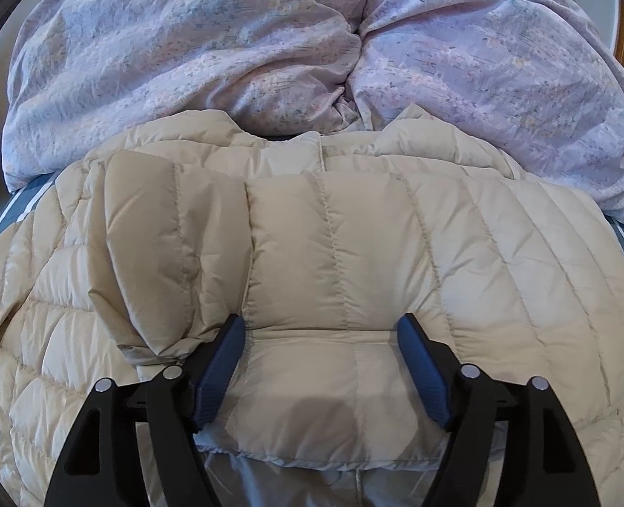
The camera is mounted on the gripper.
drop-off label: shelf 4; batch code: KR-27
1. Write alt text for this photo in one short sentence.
Two dark gripper fingers reach over a folded cream quilted garment, with pale purple patterned bedding behind it.
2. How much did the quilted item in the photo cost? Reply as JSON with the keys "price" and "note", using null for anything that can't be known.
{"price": null, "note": "The photo can't tell what it cost."}
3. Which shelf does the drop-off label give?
Shelf 4
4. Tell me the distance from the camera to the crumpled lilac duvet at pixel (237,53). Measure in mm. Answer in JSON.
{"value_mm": 180}
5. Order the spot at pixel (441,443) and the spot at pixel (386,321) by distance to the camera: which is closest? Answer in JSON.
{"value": "spot at pixel (441,443)"}
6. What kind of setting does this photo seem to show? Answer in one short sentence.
It looks like a bed or similar soft furnishing, covered with fabric items.
